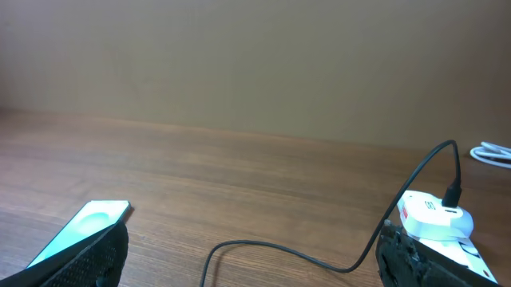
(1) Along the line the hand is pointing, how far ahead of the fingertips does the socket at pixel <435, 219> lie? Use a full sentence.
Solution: Only counting the approach direction, the socket at pixel <435, 219> is forward of the fingertip plane by 163 millimeters.
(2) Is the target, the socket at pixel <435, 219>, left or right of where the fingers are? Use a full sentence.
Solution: The lateral correction needed for the socket at pixel <435, 219> is to the right.
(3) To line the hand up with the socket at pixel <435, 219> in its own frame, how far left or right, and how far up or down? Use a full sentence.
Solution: The sideways and vertical offset from the gripper's axis to the socket at pixel <435, 219> is 210 millimeters to the right and 133 millimeters down.
